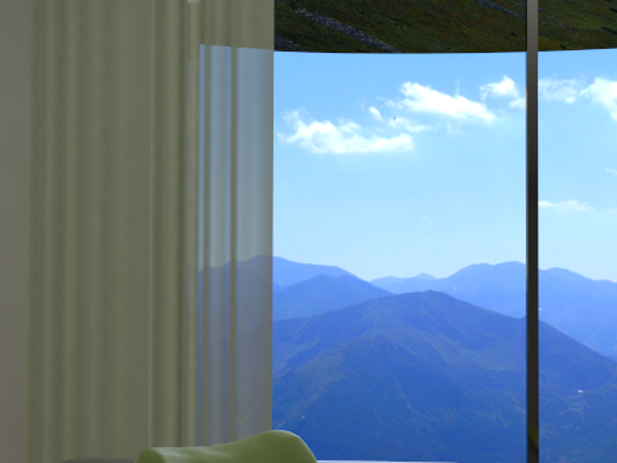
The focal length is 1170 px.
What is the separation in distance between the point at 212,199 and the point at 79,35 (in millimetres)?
888

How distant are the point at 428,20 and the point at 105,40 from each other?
6.66m

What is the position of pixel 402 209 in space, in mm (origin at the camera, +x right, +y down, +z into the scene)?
(871, -198, 10933)

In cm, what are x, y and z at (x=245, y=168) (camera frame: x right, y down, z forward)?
(-25, -25, 471)

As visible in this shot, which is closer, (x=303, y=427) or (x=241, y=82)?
(x=241, y=82)

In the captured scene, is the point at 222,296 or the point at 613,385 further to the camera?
the point at 613,385

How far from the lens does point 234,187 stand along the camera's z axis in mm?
4710

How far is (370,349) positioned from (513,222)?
69.4 inches

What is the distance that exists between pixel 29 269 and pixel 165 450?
9.00 ft

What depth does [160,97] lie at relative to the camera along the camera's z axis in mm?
4827

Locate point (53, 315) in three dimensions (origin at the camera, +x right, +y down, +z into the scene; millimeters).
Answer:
(-1038, 342, 4751)

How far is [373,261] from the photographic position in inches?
428

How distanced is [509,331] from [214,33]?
660 cm

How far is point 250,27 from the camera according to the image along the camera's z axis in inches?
188

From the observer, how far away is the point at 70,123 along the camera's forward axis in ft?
15.8

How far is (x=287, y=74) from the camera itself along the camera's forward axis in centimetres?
1101

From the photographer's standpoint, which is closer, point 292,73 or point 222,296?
point 222,296

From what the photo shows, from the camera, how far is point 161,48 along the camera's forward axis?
485 cm

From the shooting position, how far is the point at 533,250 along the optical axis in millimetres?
4711

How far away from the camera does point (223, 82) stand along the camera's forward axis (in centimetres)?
478

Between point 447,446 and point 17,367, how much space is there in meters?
6.48
